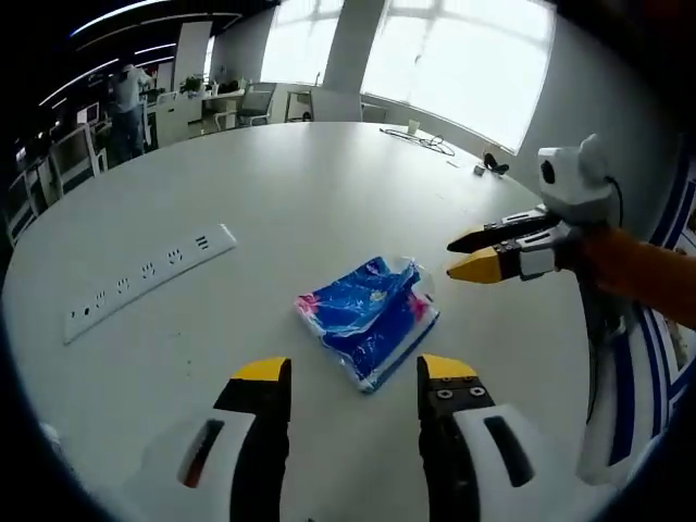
Point to a white desk, then give the depth in cm. -> (x=326, y=185), 42.0 centimeters
